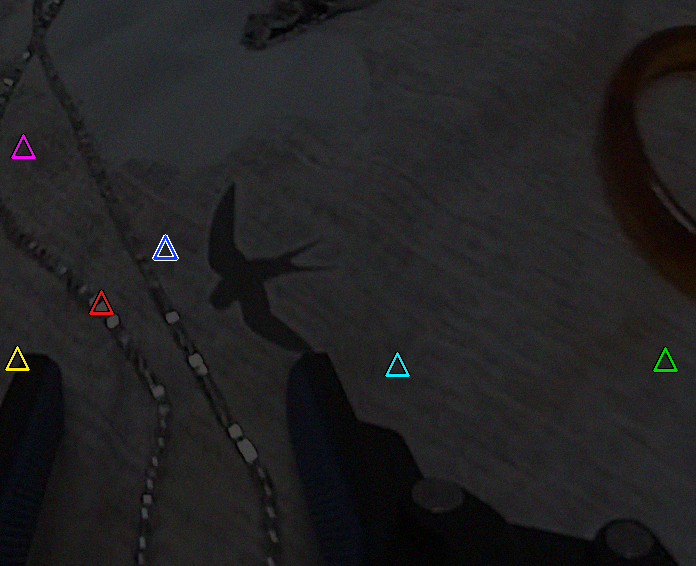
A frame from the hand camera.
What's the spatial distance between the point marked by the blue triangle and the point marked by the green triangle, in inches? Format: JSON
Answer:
{"value_in": 4.3}
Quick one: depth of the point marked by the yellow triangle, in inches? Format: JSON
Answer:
{"value_in": 5.0}
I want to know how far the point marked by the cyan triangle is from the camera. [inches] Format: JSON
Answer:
{"value_in": 5.1}
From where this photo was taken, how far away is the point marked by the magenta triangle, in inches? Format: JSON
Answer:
{"value_in": 5.8}
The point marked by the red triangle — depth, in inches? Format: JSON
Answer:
{"value_in": 5.2}
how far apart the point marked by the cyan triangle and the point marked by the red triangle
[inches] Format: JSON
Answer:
{"value_in": 2.4}
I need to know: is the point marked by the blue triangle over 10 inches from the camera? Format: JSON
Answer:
{"value": false}
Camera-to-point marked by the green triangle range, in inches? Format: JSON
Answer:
{"value_in": 5.1}
